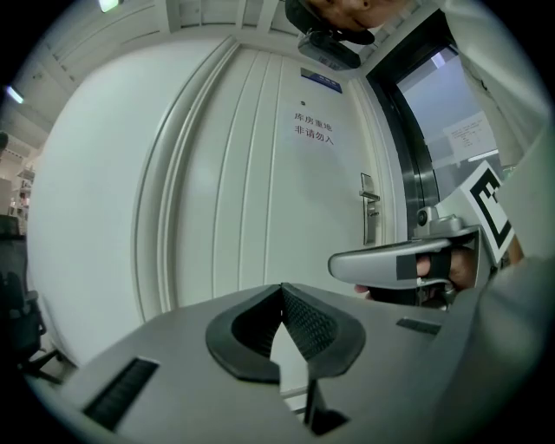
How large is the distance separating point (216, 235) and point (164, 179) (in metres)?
0.238

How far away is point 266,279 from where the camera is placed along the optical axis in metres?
0.399

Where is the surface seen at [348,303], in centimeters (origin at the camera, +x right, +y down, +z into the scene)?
(4.3, 5.1, 6.9)

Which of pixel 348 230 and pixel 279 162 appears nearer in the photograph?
pixel 279 162

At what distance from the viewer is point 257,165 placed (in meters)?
0.425

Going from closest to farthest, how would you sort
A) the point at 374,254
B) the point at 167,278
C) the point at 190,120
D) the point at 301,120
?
the point at 374,254 < the point at 167,278 < the point at 190,120 < the point at 301,120

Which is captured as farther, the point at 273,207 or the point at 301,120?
the point at 301,120

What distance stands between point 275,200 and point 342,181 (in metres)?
0.313

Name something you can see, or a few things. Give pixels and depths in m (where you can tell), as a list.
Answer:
- small sign (312,129): 0.499 m
- white panelled door (260,174): 0.425 m
- dark glass panel (451,113)

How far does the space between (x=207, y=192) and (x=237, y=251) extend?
0.688 ft

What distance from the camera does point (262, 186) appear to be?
16.69 inches

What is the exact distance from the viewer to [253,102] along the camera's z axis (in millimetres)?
440

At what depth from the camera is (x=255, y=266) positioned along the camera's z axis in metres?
0.396

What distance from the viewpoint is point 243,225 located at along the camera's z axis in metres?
0.398

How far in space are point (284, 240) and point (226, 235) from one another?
18.5 cm

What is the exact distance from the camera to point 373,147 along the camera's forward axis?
21.86 inches

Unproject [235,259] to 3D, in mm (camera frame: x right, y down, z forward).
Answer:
(-133, 117, 382)

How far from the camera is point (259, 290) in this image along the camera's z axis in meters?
0.093
